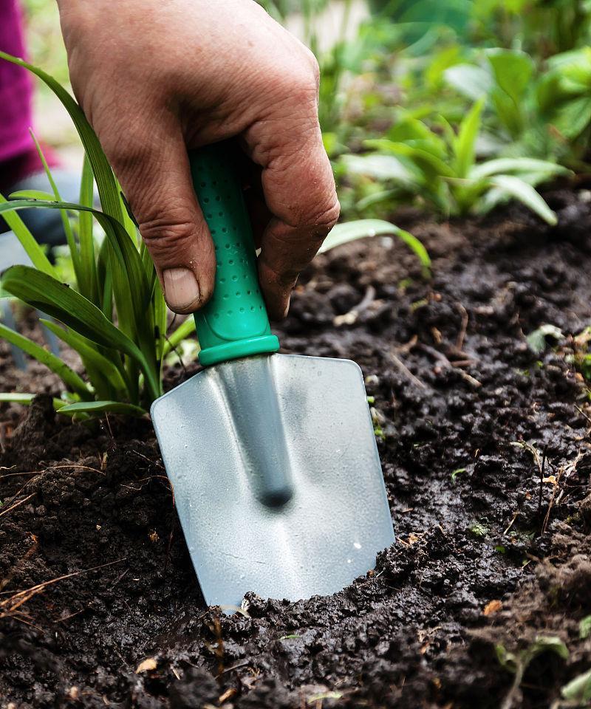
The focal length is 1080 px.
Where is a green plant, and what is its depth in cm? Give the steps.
Location: (451, 169)
Opposite edges: (345, 156), (564, 173)
Size in the image = √((564 − 345)² + (173 − 156)²) = 220 px
Actual size ≈ 12.7 cm
Distance from the camera = focal length × actual size / size in the image = 1080 × 12.7 / 220 = 62.3 cm
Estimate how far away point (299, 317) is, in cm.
56.3
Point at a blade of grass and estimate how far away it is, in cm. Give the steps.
Location: (63, 211)
Opposite edges: (30, 128), (79, 282)
Size in the image = √((79 − 30)² + (282 − 128)²) = 162 px
Actual size ≈ 6.7 cm
Distance from the camera = focal length × actual size / size in the image = 1080 × 6.7 / 162 = 44.7 cm
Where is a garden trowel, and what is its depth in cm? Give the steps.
Location: (266, 435)
Opposite edges: (207, 147), (303, 597)
Size in the image = √((303 − 207)² + (597 − 147)²) = 460 px
Actual size ≈ 18.2 cm
Distance from the camera = focal length × actual size / size in the image = 1080 × 18.2 / 460 = 42.7 cm
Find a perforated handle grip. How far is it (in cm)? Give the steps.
Location: (233, 260)
Opposite edges: (216, 145), (240, 355)
Size in the image = √((240 − 216)² + (355 − 145)²) = 211 px
Actual size ≈ 8.3 cm
Distance from the camera = focal length × actual size / size in the image = 1080 × 8.3 / 211 = 42.5 cm
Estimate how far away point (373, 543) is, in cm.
42.0
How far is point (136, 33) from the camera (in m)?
0.376
